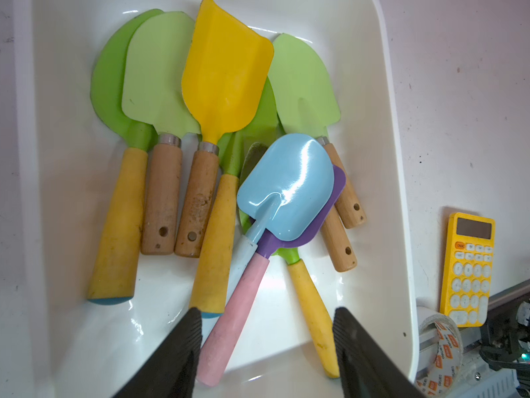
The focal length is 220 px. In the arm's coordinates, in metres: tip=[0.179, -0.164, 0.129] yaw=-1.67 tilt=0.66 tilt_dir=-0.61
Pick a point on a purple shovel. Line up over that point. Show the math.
Purple shovel: at (241, 306)
Spot straight below the gripper: (231, 279)
Gap right in the image ≈ 0.013 m
Gap up in the image ≈ -0.027 m
Image right, in the arm's axes = (cos(yaw), sin(yaw)) = (cos(-1.67), sin(-1.67)) = (-0.099, -0.995)
Image up, in the arm's axes = (-sin(yaw), cos(yaw)) = (0.995, -0.099)
Move = gap right × image right + gap up × image up = 0.013 × (-0.099, -0.995) + (-0.027) × (0.995, -0.099) = (-0.028, -0.010) m
Goal = tip + move = (0.179, -0.164) + (-0.028, -0.010) = (0.151, -0.174) m
Distance to move = √((-0.028)² + (-0.010)²) = 0.030 m
Lined up to begin with (within 0.02 m)? 0.030 ≥ 0.02, so no
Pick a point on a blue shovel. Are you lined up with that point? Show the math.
Blue shovel: at (286, 186)
Spot straight below the gripper: (231, 279)
Gap right in the image ≈ 0.046 m
Gap up in the image ≈ 0.066 m
Image right, in the arm's axes = (cos(yaw), sin(yaw)) = (cos(-1.67), sin(-1.67)) = (-0.099, -0.995)
Image up, in the arm's axes = (-sin(yaw), cos(yaw)) = (0.995, -0.099)
Move = gap right × image right + gap up × image up = 0.046 × (-0.099, -0.995) + 0.066 × (0.995, -0.099) = (0.061, -0.052) m
Goal = tip + move = (0.179, -0.164) + (0.061, -0.052) = (0.240, -0.216) m
Distance to move = √(0.061² + (-0.052)²) = 0.080 m
Lined up (within 0.02 m)? 0.080 ≥ 0.02, so no
